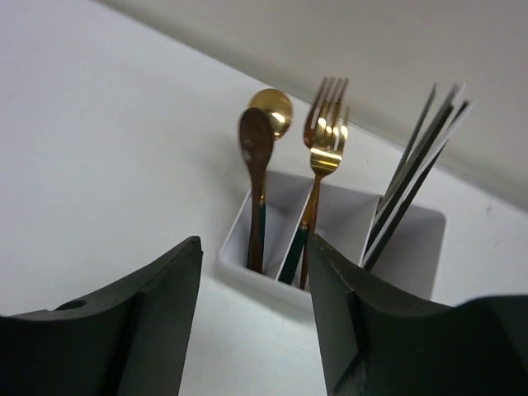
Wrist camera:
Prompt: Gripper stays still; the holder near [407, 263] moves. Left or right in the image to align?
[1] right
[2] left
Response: 2

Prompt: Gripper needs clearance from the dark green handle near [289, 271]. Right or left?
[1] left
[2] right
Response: 1

